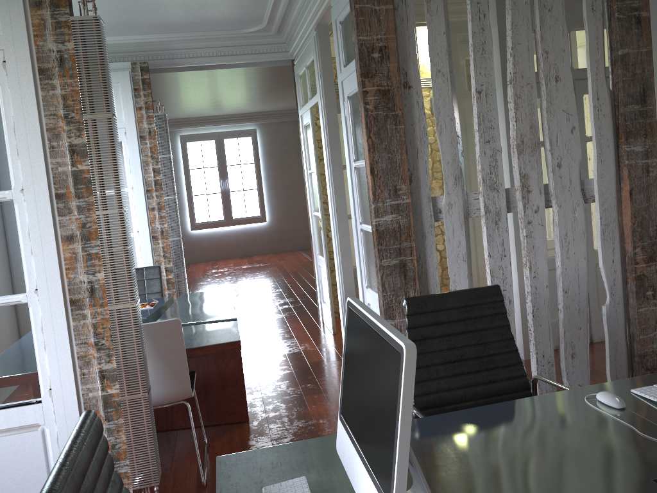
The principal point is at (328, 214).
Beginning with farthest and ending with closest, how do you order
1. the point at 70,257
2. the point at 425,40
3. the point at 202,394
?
the point at 425,40, the point at 202,394, the point at 70,257

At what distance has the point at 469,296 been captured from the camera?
7.55ft

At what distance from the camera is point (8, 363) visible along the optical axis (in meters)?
2.37

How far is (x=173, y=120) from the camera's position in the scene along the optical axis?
11.6 metres

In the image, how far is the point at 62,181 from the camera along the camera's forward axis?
2342mm

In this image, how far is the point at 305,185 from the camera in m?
6.24

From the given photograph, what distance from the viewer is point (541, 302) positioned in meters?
2.74

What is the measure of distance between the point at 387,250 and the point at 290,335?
335cm

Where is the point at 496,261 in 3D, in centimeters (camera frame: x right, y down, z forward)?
(79, 22, 268)

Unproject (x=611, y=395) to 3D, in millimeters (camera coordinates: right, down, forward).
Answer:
(894, 571, 1794)

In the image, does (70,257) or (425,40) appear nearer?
(70,257)

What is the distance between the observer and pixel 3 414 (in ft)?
7.75

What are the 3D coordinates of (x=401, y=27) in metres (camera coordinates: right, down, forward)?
(0.33, -0.83, 2.54)

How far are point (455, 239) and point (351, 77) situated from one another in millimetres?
1524

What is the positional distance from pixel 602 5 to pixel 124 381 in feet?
9.15

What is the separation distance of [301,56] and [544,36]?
3063 mm

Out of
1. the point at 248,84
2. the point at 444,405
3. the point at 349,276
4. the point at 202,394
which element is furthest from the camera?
the point at 248,84

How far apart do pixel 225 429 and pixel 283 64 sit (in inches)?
155

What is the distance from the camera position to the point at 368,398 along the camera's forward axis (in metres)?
1.26

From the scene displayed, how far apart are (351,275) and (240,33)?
2536mm

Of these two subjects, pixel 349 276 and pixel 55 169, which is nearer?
pixel 55 169

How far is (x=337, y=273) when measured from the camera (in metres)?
4.86

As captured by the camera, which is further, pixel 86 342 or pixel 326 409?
pixel 326 409
